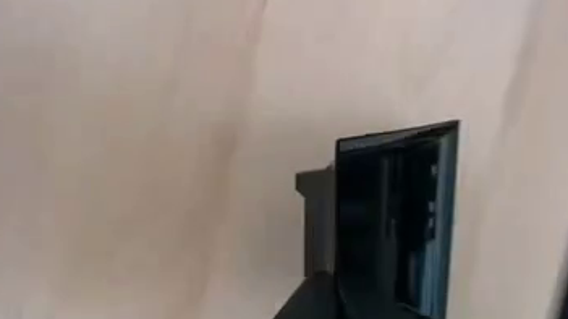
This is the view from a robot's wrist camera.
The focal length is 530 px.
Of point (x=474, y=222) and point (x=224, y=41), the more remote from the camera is point (x=474, y=222).
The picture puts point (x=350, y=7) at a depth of 15.2 cm.
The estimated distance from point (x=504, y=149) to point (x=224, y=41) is 10.4 cm.
